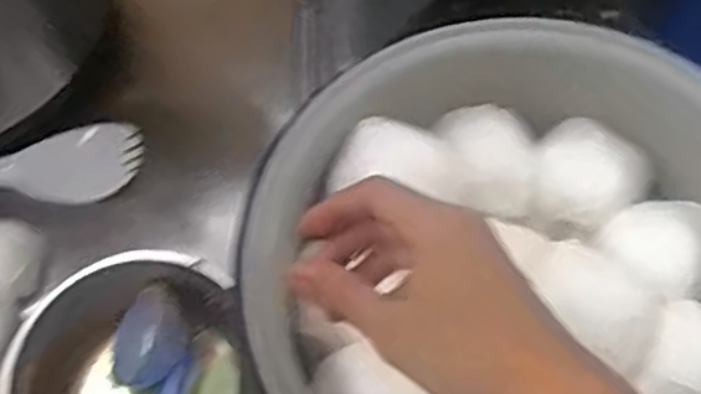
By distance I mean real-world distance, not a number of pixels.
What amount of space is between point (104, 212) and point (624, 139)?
1.813 ft

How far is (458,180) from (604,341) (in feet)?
0.49

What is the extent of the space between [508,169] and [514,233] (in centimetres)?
5.9

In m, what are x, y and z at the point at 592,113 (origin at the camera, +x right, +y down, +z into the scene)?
(0.181, -0.063, 0.612)

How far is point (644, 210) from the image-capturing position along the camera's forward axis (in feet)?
1.93

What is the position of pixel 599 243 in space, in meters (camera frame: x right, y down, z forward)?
(0.183, 0.034, 0.603)

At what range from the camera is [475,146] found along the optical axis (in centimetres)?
60.4

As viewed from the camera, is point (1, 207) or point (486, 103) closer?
point (486, 103)

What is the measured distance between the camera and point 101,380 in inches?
31.69

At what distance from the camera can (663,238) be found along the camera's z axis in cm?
58.6

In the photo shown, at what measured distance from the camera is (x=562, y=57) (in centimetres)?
57.6

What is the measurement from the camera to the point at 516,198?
606mm

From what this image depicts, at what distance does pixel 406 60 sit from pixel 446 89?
0.05 m

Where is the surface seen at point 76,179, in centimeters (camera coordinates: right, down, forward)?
(-29.6, -2.0, 90.0)

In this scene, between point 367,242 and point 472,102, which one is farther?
point 472,102

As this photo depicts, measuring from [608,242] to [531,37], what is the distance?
6.31 inches

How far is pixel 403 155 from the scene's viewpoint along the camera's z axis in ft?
1.91

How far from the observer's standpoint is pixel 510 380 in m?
0.35

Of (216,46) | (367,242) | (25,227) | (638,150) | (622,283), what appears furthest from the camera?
(216,46)

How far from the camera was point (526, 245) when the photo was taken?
1.855 ft

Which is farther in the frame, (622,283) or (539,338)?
(622,283)

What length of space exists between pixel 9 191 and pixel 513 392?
705 millimetres

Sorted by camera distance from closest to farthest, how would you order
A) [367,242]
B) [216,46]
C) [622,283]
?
[367,242]
[622,283]
[216,46]
